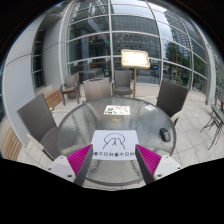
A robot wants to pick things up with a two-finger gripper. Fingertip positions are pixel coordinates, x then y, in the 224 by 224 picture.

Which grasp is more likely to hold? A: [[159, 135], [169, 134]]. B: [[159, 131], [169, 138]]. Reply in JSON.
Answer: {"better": "A", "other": "slips"}

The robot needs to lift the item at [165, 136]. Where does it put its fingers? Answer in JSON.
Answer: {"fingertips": [[159, 136], [170, 135]]}

